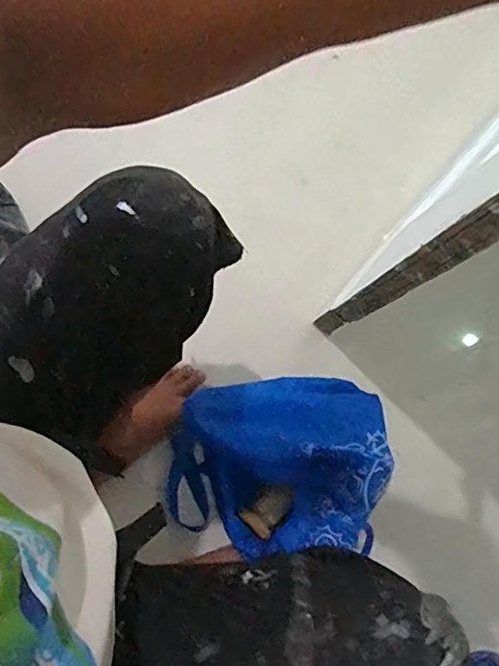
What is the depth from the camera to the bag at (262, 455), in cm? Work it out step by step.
Opposite edges: (168, 469), (394, 469)
True size across the view ≈ 32.3 cm
Size in pixels = 394 − 168 = 226 px
Focal length ≈ 550 px
Depth = focal length × true size ÷ size in pixels = 550 × 32.3 ÷ 226 = 78.6 cm
